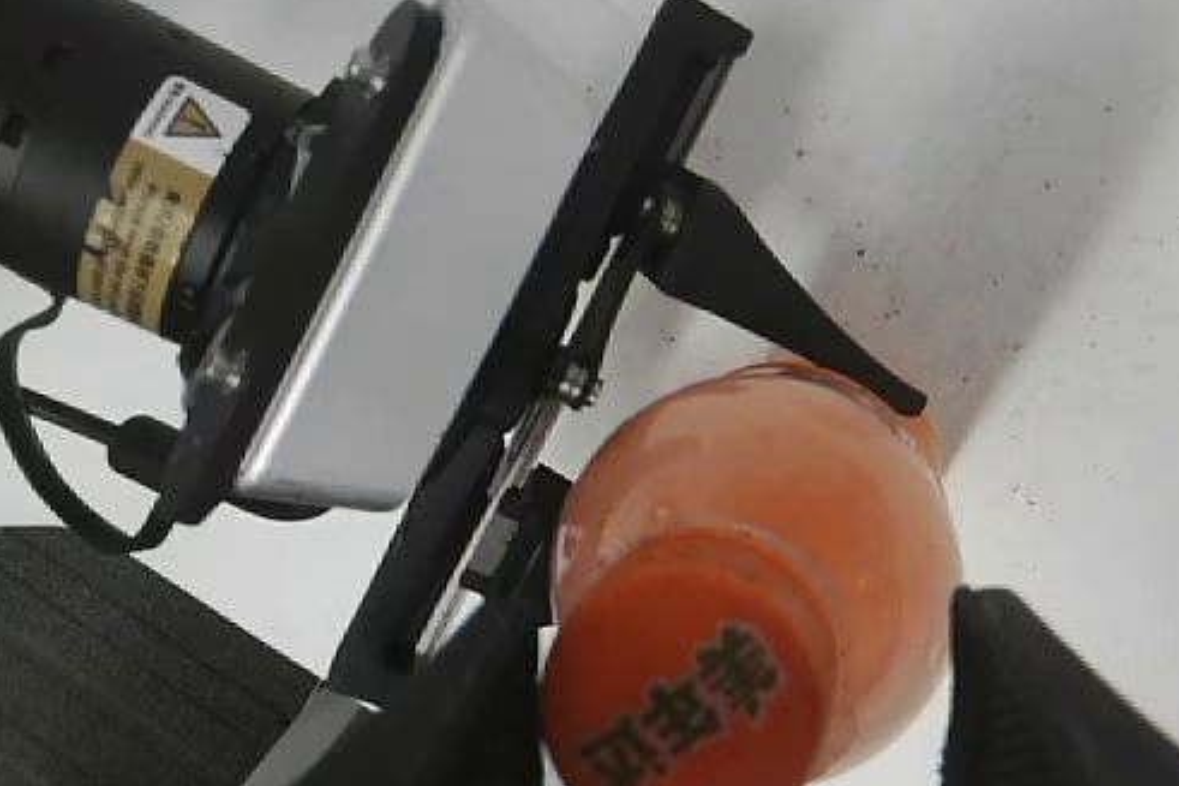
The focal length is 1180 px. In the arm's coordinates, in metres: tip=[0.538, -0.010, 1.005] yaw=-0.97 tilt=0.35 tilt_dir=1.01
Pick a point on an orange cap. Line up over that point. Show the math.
Orange cap: pixel (692, 662)
Going straight down, the gripper lands at: (748, 685)
Offset right in the image: about -0.005 m
Offset up in the image: about 0.006 m
Image right, in the arm's axes = (cos(yaw), sin(yaw)) = (cos(-0.97), sin(-0.97)) = (0.565, -0.825)
Image up, in the arm's axes = (-sin(yaw), cos(yaw)) = (0.825, 0.565)
Move = offset right * image right + offset up * image up = -0.005 * (0.565, -0.825) + 0.006 * (0.825, 0.565) = (0.002, 0.008) m
Goal = tip + move = (0.538, -0.010) + (0.002, 0.008) = (0.540, -0.002) m
Distance to move = sqrt(0.002^2 + 0.008^2) = 0.008 m
Lined up already (within 0.02 m)? 0.008 < 0.02, so yes
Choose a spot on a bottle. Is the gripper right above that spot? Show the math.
Bottle: pixel (757, 568)
Going straight down, the gripper lands at: (748, 685)
Offset right in the image: about 0.002 m
Offset up in the image: about 0.013 m
Image right, in the arm's axes = (cos(yaw), sin(yaw)) = (cos(-0.97), sin(-0.97)) = (0.565, -0.825)
Image up, in the arm's axes = (-sin(yaw), cos(yaw)) = (0.825, 0.565)
Move = offset right * image right + offset up * image up = 0.002 * (0.565, -0.825) + 0.013 * (0.825, 0.565) = (0.012, 0.006) m
Goal = tip + move = (0.538, -0.010) + (0.012, 0.006) = (0.550, -0.004) m
Distance to move = sqrt(0.012^2 + 0.006^2) = 0.013 m
Lined up (within 0.02 m)? 0.013 < 0.02, so yes
